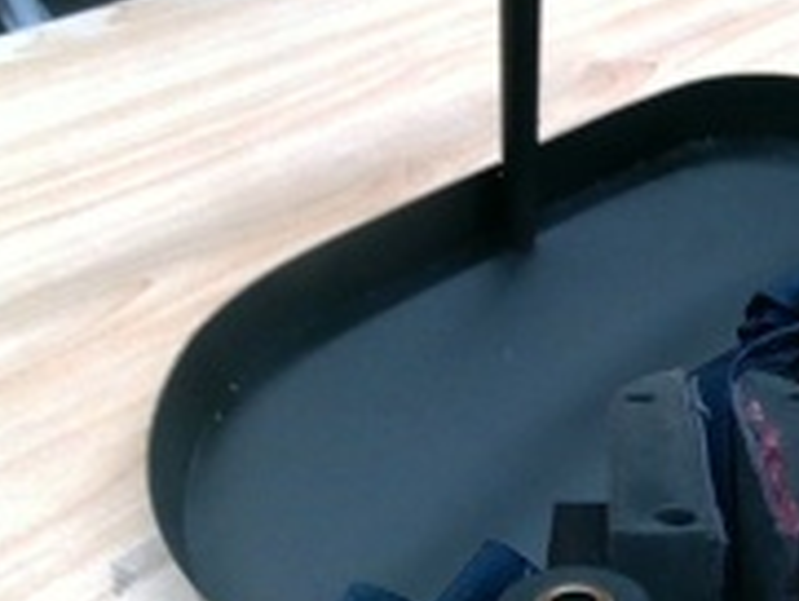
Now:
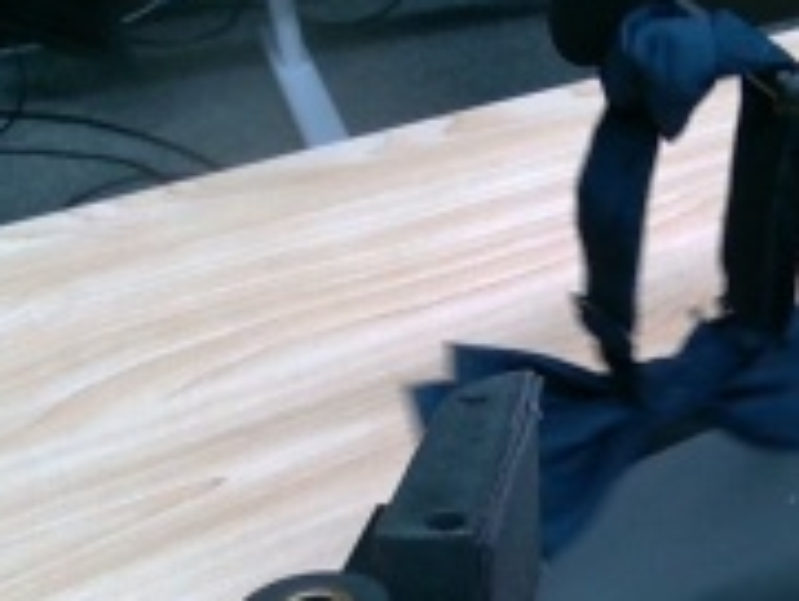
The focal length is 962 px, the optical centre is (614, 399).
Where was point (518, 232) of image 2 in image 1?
[197, 118]
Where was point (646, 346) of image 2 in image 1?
[341, 222]
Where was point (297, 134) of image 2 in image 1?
hidden
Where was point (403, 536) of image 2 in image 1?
on the gripper
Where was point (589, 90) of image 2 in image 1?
out of view
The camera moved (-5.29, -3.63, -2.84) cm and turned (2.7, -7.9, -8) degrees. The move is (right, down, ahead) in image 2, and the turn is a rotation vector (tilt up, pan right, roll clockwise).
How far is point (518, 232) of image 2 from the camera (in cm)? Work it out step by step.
In image 1: (197, 118)
Lens distortion: small
With the camera's turn undone = (197, 118) rotated by (-2.7, 7.9, 8) degrees = (387, 135)
Disparity in x = 387 - 518 = -131 px
Pixels from centre = 387 - 614 = -227 px
Depth = (focal length · move right - pixels from centre · move ahead) / disparity = (962 · (-5.29) - (-227) · (-2.84)) / (-131) = (-5088.98 - 644.68) / (-131) = -5733.66 / (-131) = 43.8 cm
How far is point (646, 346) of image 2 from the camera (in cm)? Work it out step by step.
In image 1: (341, 222)
Lens distortion: small
With the camera's turn undone = (341, 222) rotated by (-2.7, 7.9, 8) degrees = (504, 247)
Disparity in x = 504 - 646 = -142 px
Pixels from centre = 504 - 614 = -110 px
Depth = (focal length · move right - pixels from centre · move ahead) / disparity = (962 · (-5.29) - (-110) · (-2.84)) / (-142) = (-5088.98 - 312.4) / (-142) = -5401.38 / (-142) = 38.0 cm
